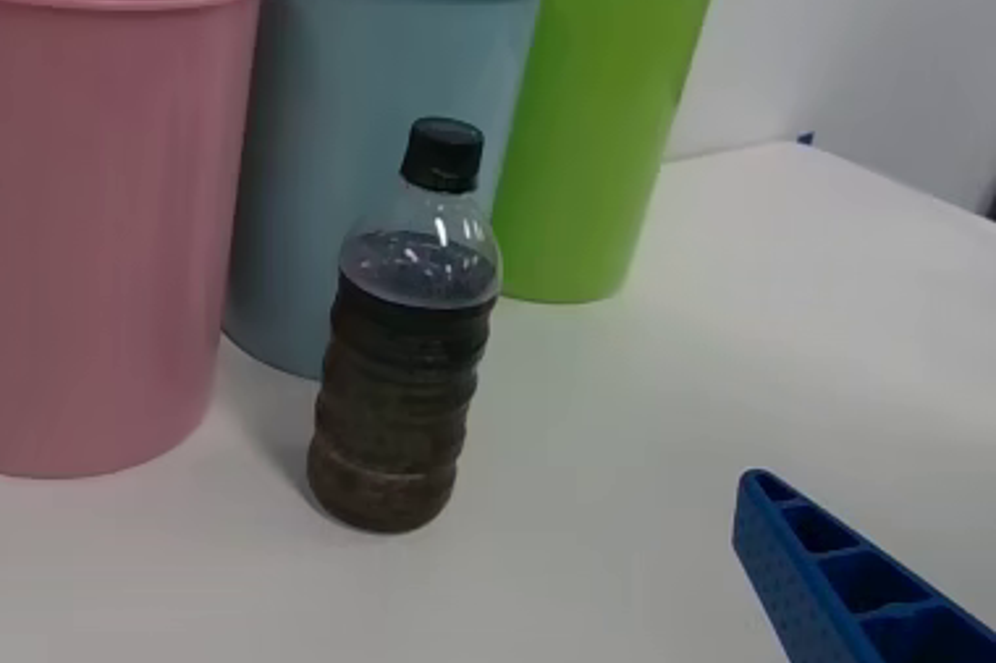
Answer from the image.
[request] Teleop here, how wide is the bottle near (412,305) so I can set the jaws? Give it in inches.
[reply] Something like 2.6 in.
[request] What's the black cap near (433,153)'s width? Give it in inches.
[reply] I'd put it at 1.1 in.
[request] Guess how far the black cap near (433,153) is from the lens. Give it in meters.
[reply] Close to 0.402 m.
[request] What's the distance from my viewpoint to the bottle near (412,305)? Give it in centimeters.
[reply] It's about 41.0 cm away.
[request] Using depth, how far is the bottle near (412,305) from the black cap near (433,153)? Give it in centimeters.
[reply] 6.1 cm
